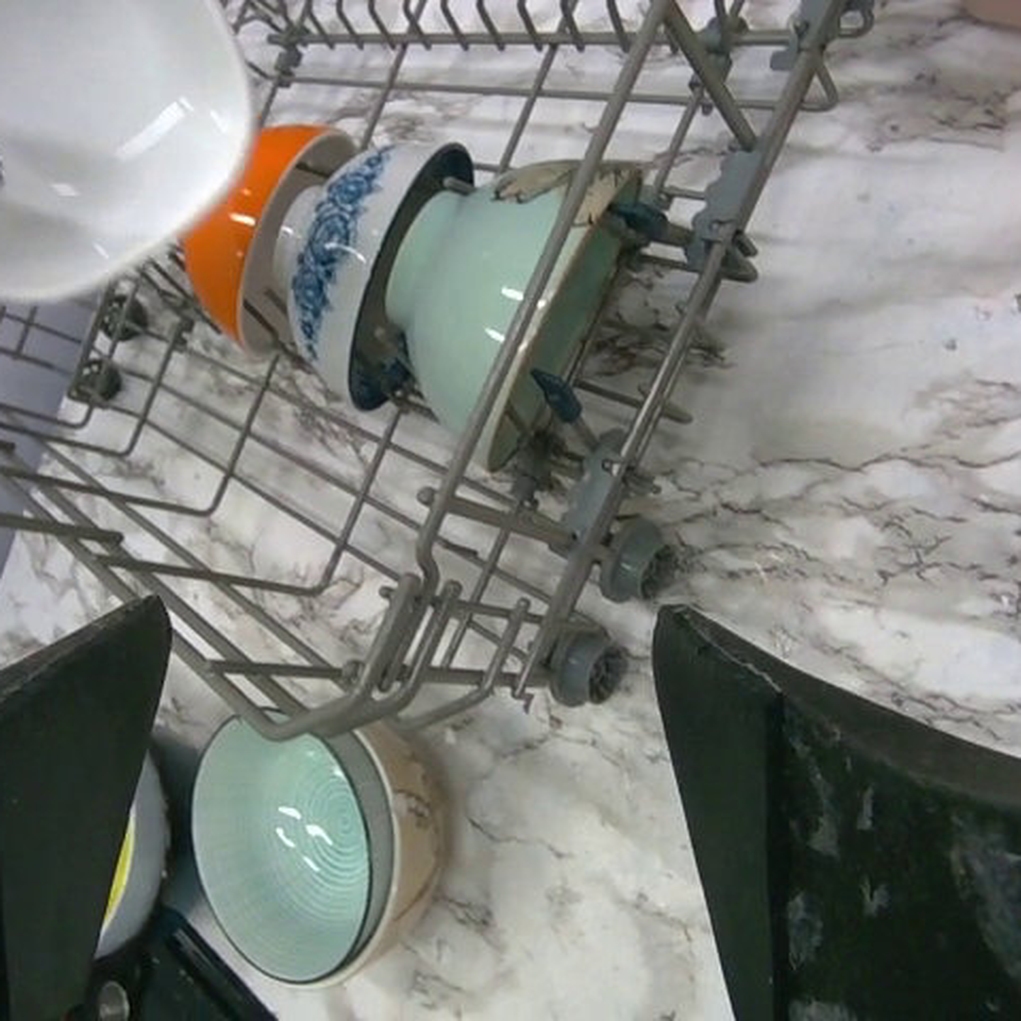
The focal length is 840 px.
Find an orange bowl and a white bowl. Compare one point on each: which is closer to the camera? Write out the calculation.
Orange bowl: at (230, 245), depth ≈ 36.9 cm
White bowl: at (113, 105), depth ≈ 22.6 cm
Depths: 22.6 < 36.9
Answer: white bowl
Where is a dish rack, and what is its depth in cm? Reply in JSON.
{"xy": [326, 494], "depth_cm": 48.3}
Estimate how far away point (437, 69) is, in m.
0.499
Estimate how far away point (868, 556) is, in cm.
30.3
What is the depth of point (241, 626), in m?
0.505
